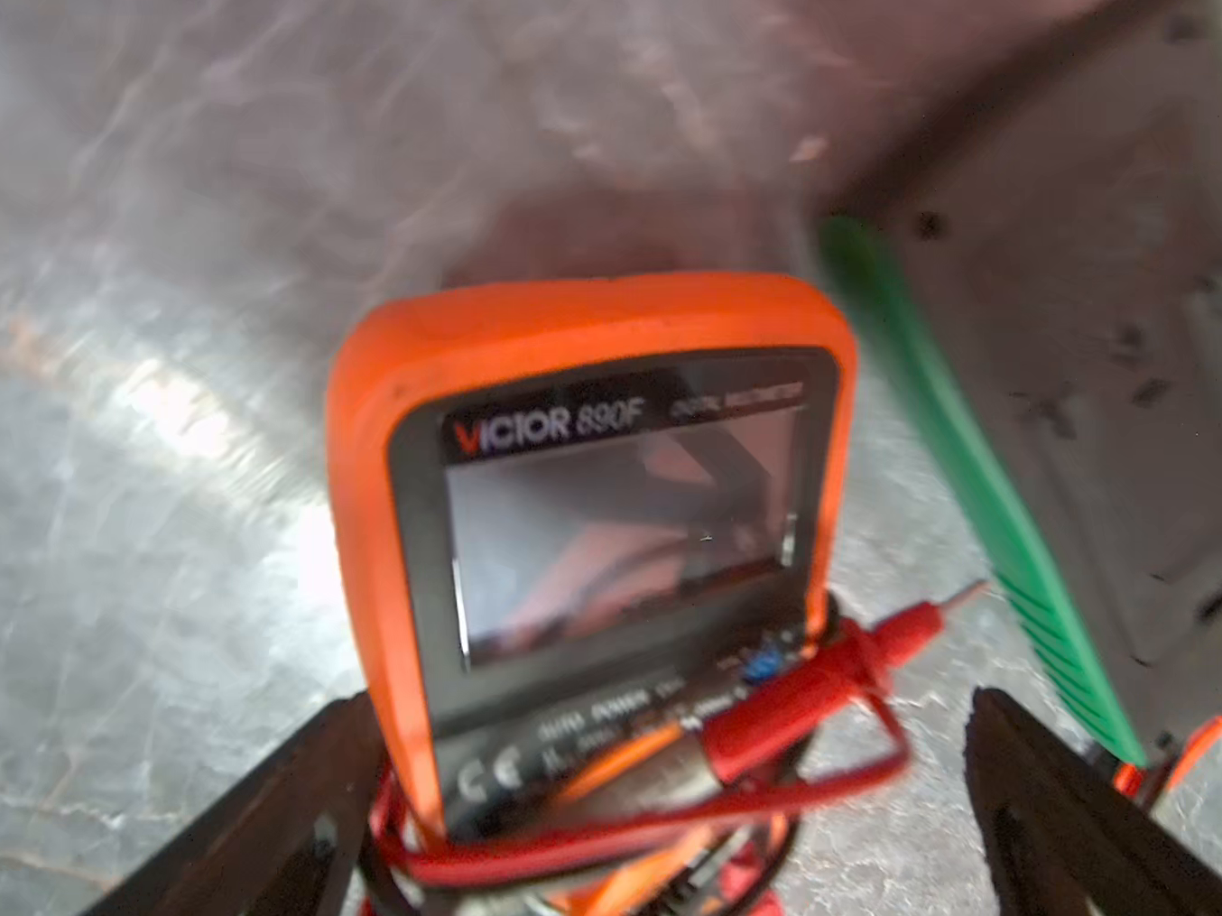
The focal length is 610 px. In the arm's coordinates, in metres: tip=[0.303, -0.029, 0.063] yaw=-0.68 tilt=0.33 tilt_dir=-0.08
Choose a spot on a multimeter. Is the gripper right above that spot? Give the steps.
Multimeter: pixel (592, 441)
Where the gripper would land: (661, 704)
Gap right in the picture ~ -0.008 m
Gap up in the picture ~ 0.042 m
Picture right, in the arm's axes = (cos(yaw), sin(yaw)) = (cos(-0.68), sin(-0.68)) = (0.778, -0.629)
Picture up, in the arm's axes = (-sin(yaw), cos(yaw)) = (0.629, 0.778)
Move = gap right * picture right + gap up * picture up = -0.008 * (0.778, -0.629) + 0.042 * (0.629, 0.778) = (0.020, 0.038) m
Target = tip + move = (0.303, -0.029) + (0.020, 0.038) = (0.323, 0.009) m
Length of the move = sqrt(0.020**2 + 0.038**2) = 0.043 m
Lined up (within 0.02 m)? 0.043 >= 0.02, so no
